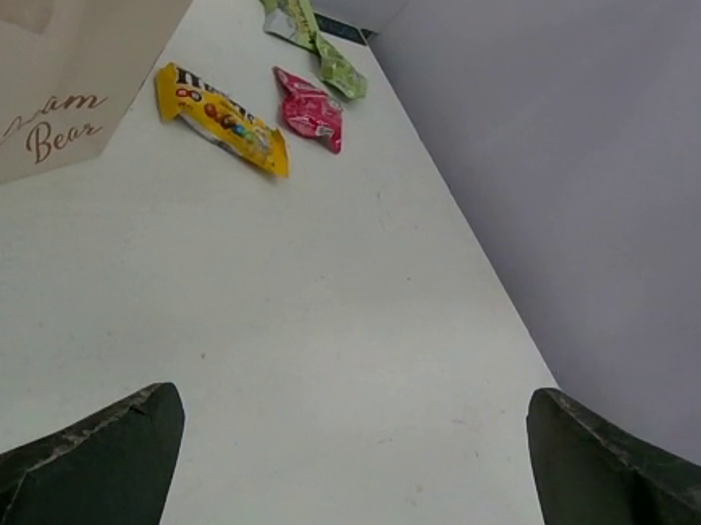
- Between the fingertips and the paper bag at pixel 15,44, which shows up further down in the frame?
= the fingertips
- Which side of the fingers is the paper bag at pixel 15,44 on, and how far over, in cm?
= left by 17.7
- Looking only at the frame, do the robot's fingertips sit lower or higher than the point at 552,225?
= lower
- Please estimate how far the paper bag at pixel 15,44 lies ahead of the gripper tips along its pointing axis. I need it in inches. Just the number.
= 9.0
